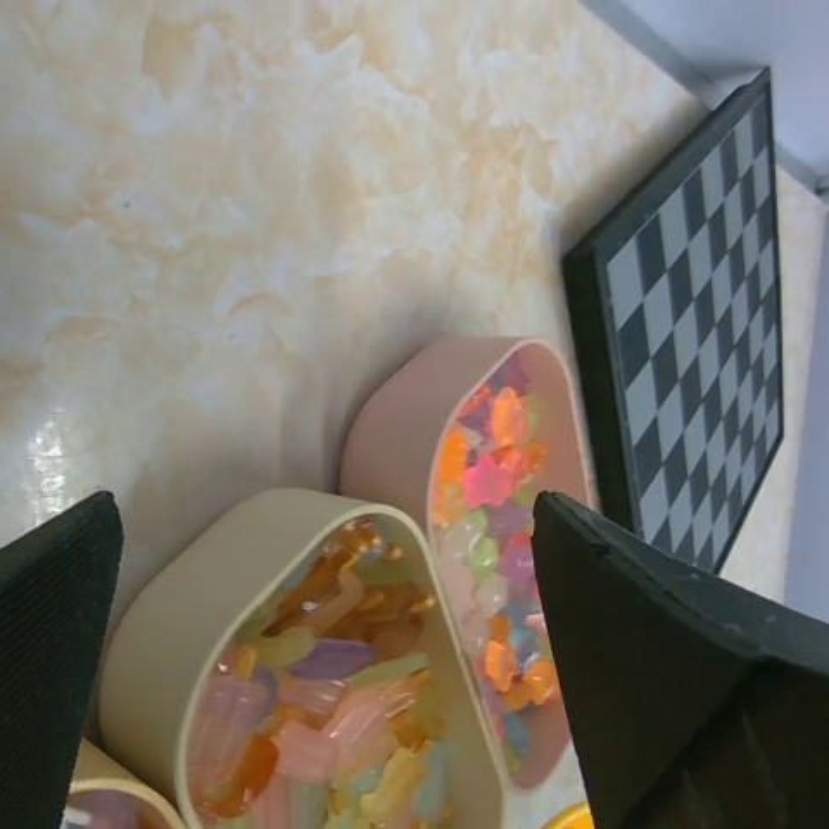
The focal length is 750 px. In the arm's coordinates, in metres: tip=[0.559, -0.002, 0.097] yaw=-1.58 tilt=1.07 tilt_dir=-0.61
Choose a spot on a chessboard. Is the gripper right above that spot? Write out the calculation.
Chessboard: pixel (672, 289)
Spot straight below the gripper: (130, 475)
Offset right in the picture ≈ 0.336 m
Offset up in the picture ≈ 0.074 m
Picture right, in the arm's axes = (cos(yaw), sin(yaw)) = (cos(-1.58), sin(-1.58)) = (-0.009, -1.000)
Picture up, in the arm's axes = (-sin(yaw), cos(yaw)) = (1.000, -0.009)
Move = offset right × picture right + offset up × picture up = 0.336 × (-0.009, -1.000) + 0.074 × (1.000, -0.009) = (0.071, -0.337) m
Target = tip + move = (0.559, -0.002) + (0.071, -0.337) = (0.630, -0.339) m
Distance to move = √(0.071² + (-0.337)²) = 0.344 m
Lined up (within 0.02 m)? 0.344 ≥ 0.02, so no
